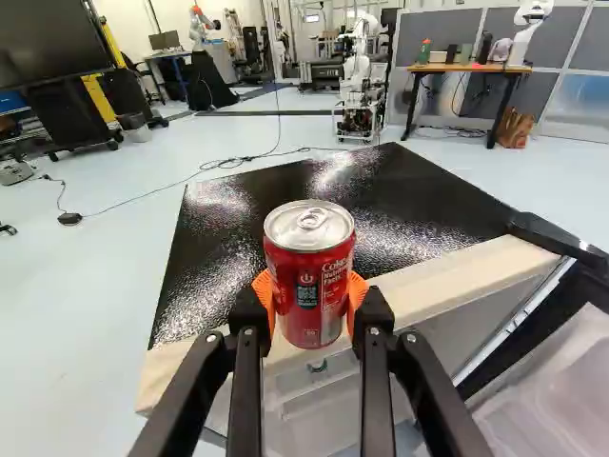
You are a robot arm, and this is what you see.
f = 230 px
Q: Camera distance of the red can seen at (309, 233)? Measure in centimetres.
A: That's 13.5 cm.
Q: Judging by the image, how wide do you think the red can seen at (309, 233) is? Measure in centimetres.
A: Around 4.8 cm across.
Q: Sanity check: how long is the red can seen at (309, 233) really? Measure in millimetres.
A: I'd put the red can seen at (309, 233) at 112 mm.
